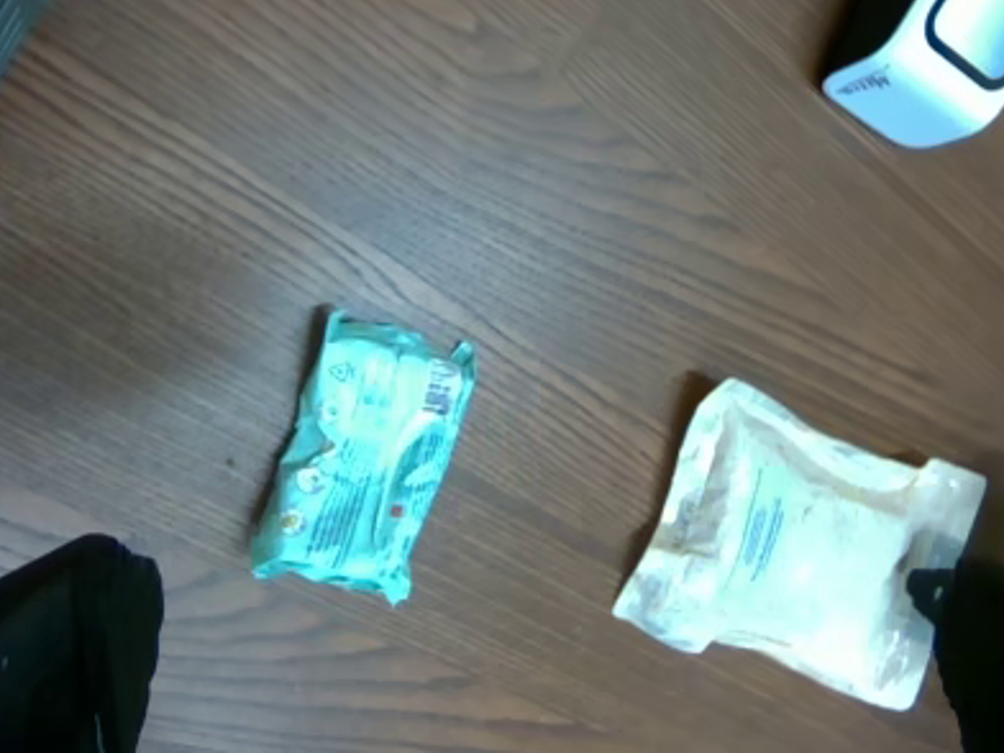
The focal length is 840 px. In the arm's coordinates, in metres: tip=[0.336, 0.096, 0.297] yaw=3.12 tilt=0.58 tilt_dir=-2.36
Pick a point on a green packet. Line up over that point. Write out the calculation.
Green packet: pixel (390, 393)
Spot straight below the gripper: (255, 337)
Offset right in the picture ≈ 0.056 m
Offset up in the picture ≈ -0.024 m
Picture right, in the arm's axes = (cos(yaw), sin(yaw)) = (cos(3.12), sin(3.12)) = (-1.000, 0.022)
Picture up, in the arm's axes = (-sin(yaw), cos(yaw)) = (-0.022, -1.000)
Move = offset right · picture right + offset up · picture up = 0.056 · (-1.000, 0.022) + (-0.024) · (-0.022, -1.000) = (-0.055, 0.025) m
Goal = tip + move = (0.336, 0.096) + (-0.055, 0.025) = (0.281, 0.121) m
Distance to move = √((-0.055)² + 0.025²) = 0.060 m
Lined up to begin with (within 0.02 m)? 0.060 ≥ 0.02, so no
